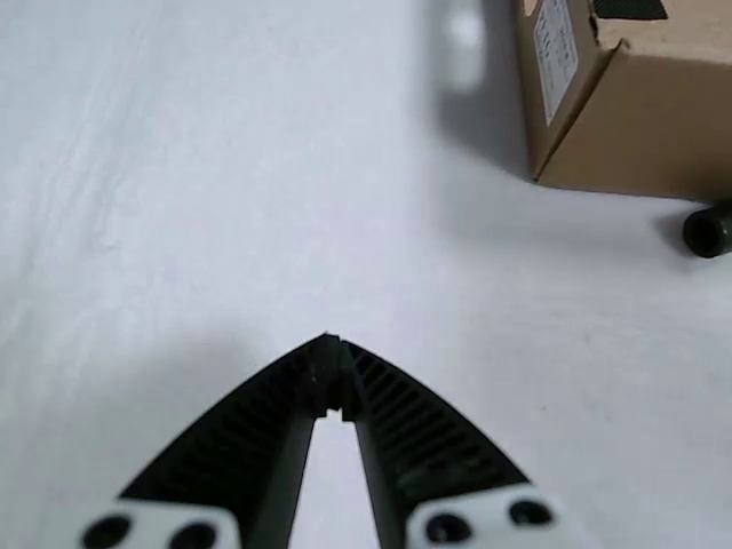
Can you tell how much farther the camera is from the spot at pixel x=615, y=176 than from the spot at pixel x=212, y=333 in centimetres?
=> Roughly 2.8 cm
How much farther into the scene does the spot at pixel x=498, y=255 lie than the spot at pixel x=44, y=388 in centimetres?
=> Roughly 3.3 cm
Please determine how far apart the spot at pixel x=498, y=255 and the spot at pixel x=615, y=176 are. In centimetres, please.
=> Roughly 5.6 cm
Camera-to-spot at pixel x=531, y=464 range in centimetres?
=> Roughly 15.7 cm
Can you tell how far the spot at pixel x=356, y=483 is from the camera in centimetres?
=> Roughly 15.1 cm
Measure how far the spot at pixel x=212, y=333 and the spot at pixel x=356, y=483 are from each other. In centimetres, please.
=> Roughly 6.6 cm
